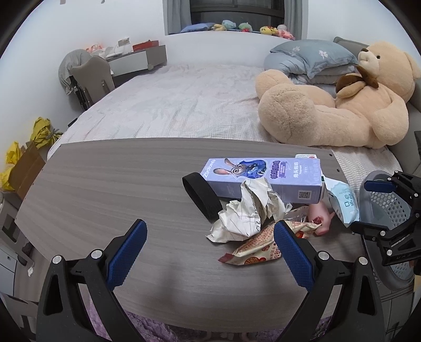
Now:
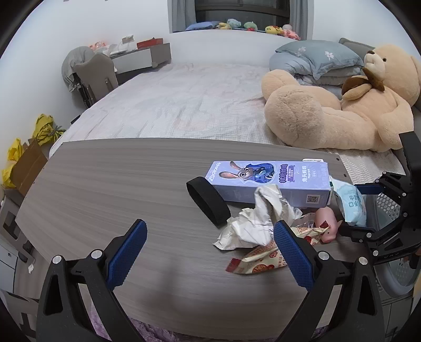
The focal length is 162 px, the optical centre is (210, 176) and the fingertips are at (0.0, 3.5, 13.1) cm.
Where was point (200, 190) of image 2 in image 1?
[195, 185]
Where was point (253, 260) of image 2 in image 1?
[246, 254]
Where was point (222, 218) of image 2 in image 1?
[215, 212]
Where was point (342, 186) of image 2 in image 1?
[336, 184]
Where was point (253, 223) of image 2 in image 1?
[240, 215]
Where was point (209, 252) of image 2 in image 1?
[203, 245]
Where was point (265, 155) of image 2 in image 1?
[258, 152]
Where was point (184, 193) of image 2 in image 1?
[180, 189]
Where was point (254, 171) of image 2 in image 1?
[246, 168]
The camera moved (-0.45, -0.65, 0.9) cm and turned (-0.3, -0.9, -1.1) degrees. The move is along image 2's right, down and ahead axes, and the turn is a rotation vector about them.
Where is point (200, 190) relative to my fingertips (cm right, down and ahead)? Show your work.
Same point in image 1: (195, 185)
Lens distortion: small
Corrected for the turn = (195, 185) rotated by (0.3, 0.9, 1.1) degrees = (197, 184)
Shift in y = 184 - 190 = -6 px, too small to triangulate
Estimated depth ~ 18.8 cm
Right of the camera = (x - centre x) * depth / focal length = (200 - 210) * 18.8 / 162 = -1.2 cm
Down from the camera = (y - centre y) * depth / focal length = (190 - 176) * 18.8 / 162 = 1.6 cm
Offset = (right, down, depth) - fingertips = (-1.2, 1.6, 18.8) - (0.0, 3.5, 13.1) = (-1.2, -1.9, 5.7) cm
Would closing now pinch that exact spot? no
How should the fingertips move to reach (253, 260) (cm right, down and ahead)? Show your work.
Same point in image 1: (246, 254)
Lens distortion: too large to triangulate
Estimated depth ~ 13.6 cm
Right of the camera ~ 4.1 cm
Down from the camera ~ 8.0 cm
Offset = (right, down, depth) - fingertips = (4.1, 8.0, 13.6) - (0.0, 3.5, 13.1) = (4.1, 4.5, 0.5) cm
Would closing now pinch that exact spot? no
